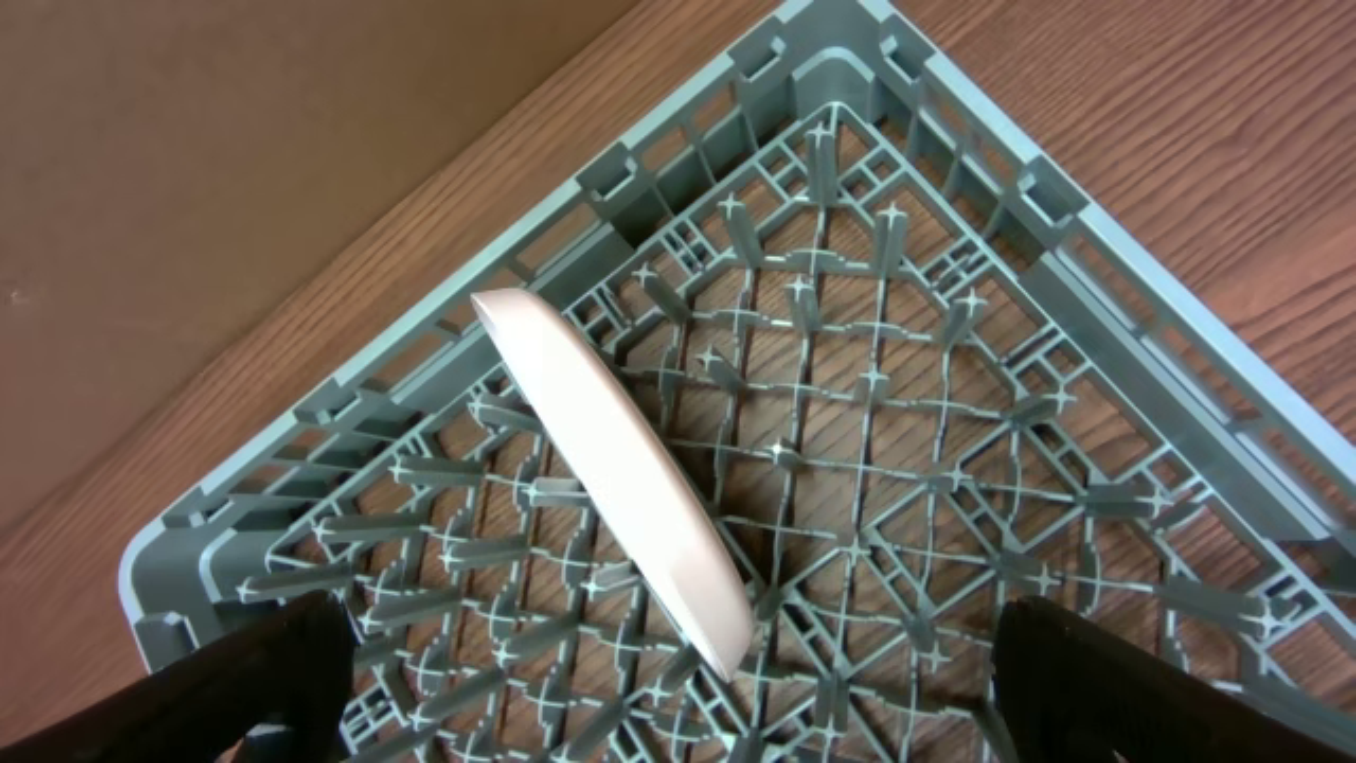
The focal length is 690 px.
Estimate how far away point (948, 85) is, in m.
0.297
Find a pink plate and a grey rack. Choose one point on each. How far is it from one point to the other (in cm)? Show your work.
Pink plate: pixel (615, 477), depth ≈ 20.3 cm
Grey rack: pixel (1060, 234), depth ≈ 29.7 cm
Difference across the image ≈ 20.7 cm
Depth difference = 29.7 − 20.3 = 9.4 cm
Straight-line distance = √(difference across the image² + depth difference²) = √(20.7² + 9.4²) = 22.7 cm
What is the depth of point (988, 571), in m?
0.338
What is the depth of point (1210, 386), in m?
0.291
